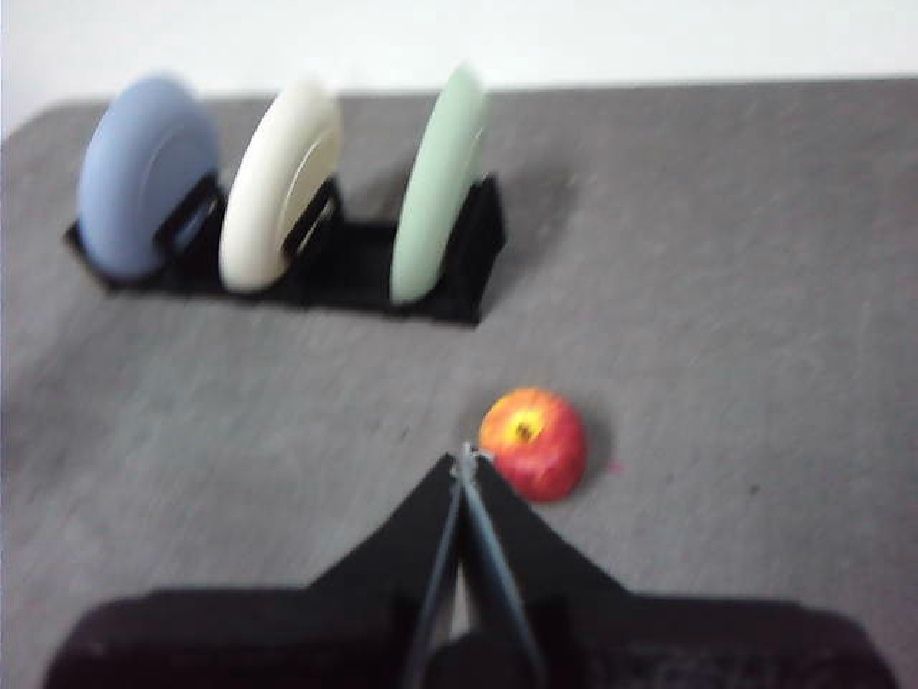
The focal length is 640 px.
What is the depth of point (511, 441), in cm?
40.8
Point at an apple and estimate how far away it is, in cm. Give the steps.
Position in the image: (535, 441)
Endpoints: (497, 400), (579, 483)
Span in the image = √((579 − 497)² + (483 − 400)²) = 117 px
Physical span ≈ 7.4 cm
Depth = focal length × physical span ÷ span in the image = 640 × 7.4 ÷ 117 = 40.5 cm
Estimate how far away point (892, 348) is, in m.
0.47
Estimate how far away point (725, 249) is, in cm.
56.8
